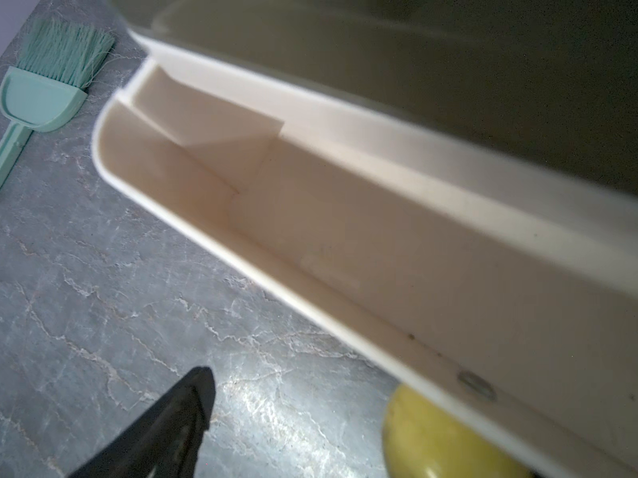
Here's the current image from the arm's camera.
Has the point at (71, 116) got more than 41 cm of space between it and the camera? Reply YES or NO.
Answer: NO
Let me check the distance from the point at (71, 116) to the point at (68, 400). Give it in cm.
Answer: 24.3 cm
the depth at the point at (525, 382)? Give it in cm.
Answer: 14.2 cm
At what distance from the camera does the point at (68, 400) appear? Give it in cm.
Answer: 20.7 cm
